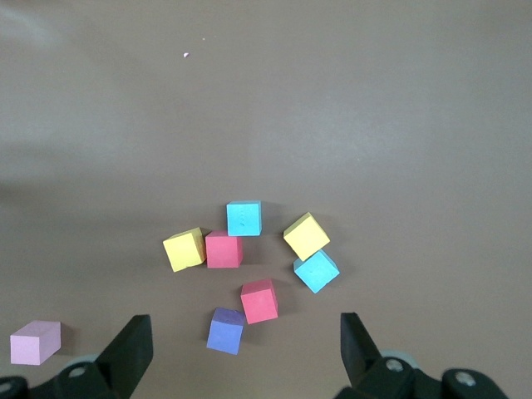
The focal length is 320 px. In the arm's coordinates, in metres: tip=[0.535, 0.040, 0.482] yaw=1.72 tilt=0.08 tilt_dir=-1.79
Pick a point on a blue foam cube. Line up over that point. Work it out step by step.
Blue foam cube: pixel (244, 218)
Going straight down, the gripper lands at: (279, 209)
Offset right in the image: about -0.061 m
Offset up in the image: about -0.008 m
Image right, in the arm's axes = (cos(yaw), sin(yaw)) = (cos(1.72), sin(1.72)) = (-0.149, 0.989)
Image up, in the arm's axes = (-sin(yaw), cos(yaw)) = (-0.989, -0.149)
Move = offset right * image right + offset up * image up = -0.061 * (-0.149, 0.989) + (-0.008) * (-0.989, -0.149) = (0.017, -0.059) m
Target = tip + move = (0.535, 0.040) + (0.017, -0.059) = (0.552, -0.019) m
Distance to move = sqrt(0.017^2 + (-0.059)^2) = 0.061 m
Already lined up (within 0.02 m)? 0.061 >= 0.02, so no
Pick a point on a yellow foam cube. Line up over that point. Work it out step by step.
Yellow foam cube: pixel (305, 236)
Going straight down, the gripper lands at: (279, 209)
Offset right in the image: about 0.049 m
Offset up in the image: about -0.042 m
Image right, in the arm's axes = (cos(yaw), sin(yaw)) = (cos(1.72), sin(1.72)) = (-0.149, 0.989)
Image up, in the arm's axes = (-sin(yaw), cos(yaw)) = (-0.989, -0.149)
Move = offset right * image right + offset up * image up = 0.049 * (-0.149, 0.989) + (-0.042) * (-0.989, -0.149) = (0.034, 0.055) m
Target = tip + move = (0.535, 0.040) + (0.034, 0.055) = (0.569, 0.095) m
Distance to move = sqrt(0.034^2 + 0.055^2) = 0.065 m
Already lined up (within 0.02 m)? 0.065 >= 0.02, so no
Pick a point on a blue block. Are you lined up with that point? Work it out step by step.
Blue block: pixel (318, 269)
Going straight down, the gripper lands at: (279, 209)
Offset right in the image: about 0.074 m
Offset up in the image: about -0.104 m
Image right, in the arm's axes = (cos(yaw), sin(yaw)) = (cos(1.72), sin(1.72)) = (-0.149, 0.989)
Image up, in the arm's axes = (-sin(yaw), cos(yaw)) = (-0.989, -0.149)
Move = offset right * image right + offset up * image up = 0.074 * (-0.149, 0.989) + (-0.104) * (-0.989, -0.149) = (0.092, 0.089) m
Target = tip + move = (0.535, 0.040) + (0.092, 0.089) = (0.627, 0.129) m
Distance to move = sqrt(0.092^2 + 0.089^2) = 0.128 m
Lined up (within 0.02 m)? 0.128 >= 0.02, so no
